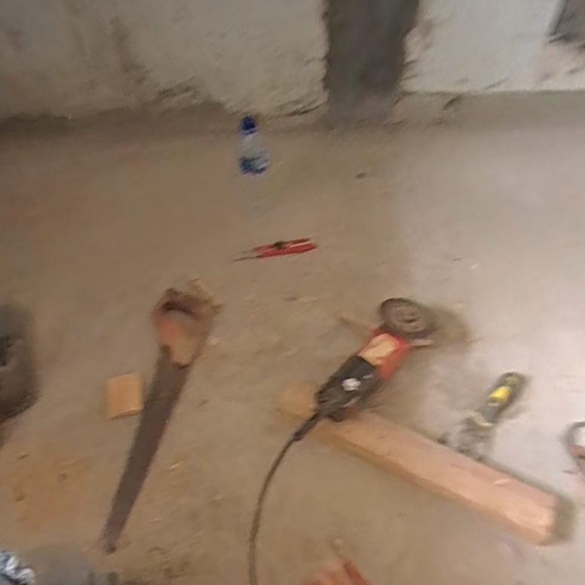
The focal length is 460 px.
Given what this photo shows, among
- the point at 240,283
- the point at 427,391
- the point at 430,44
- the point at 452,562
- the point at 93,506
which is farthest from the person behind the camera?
the point at 430,44

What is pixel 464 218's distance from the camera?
40.49 inches

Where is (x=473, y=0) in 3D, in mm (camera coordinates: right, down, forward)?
(411, -665, 1043)

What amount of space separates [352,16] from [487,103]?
44.0 cm

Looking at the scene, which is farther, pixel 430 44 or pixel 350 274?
pixel 430 44

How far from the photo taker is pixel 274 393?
30.66 inches

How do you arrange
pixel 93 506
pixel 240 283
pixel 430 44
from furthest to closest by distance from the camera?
pixel 430 44 > pixel 240 283 > pixel 93 506

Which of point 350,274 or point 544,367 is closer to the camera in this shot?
point 544,367

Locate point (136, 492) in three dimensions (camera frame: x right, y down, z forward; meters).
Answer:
(-0.234, 0.301, 0.689)

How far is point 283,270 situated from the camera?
964 millimetres

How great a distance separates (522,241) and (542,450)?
19.07 inches

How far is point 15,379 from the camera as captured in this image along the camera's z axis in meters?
0.797

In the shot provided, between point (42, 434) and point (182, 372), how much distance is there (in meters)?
0.237

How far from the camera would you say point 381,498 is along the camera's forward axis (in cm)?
65.9

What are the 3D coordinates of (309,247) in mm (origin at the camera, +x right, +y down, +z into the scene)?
(37, -98, 1004)

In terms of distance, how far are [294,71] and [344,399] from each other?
870 mm

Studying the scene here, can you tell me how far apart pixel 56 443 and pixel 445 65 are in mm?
1199

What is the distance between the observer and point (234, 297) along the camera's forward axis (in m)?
0.902

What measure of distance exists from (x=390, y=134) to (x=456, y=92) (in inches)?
7.84

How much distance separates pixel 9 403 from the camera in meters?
0.747

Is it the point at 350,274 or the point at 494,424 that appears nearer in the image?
the point at 494,424

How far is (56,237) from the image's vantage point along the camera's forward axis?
1244 mm

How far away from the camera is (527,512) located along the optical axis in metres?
0.622
